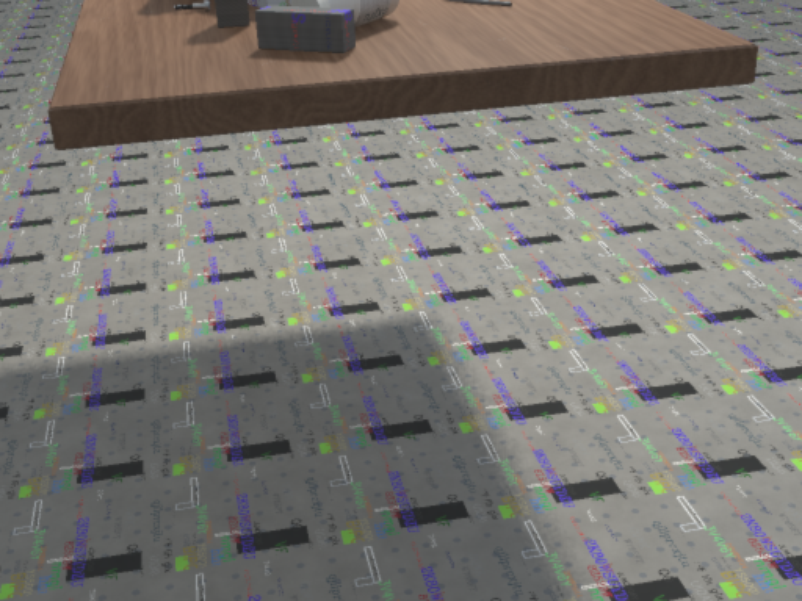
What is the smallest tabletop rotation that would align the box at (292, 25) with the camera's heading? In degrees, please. About 67 degrees
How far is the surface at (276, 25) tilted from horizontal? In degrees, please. About 90 degrees
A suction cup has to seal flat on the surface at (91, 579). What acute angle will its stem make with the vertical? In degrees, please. About 0 degrees
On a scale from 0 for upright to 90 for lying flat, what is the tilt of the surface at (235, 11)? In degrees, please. About 0 degrees
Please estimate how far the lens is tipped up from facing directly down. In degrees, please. About 64 degrees
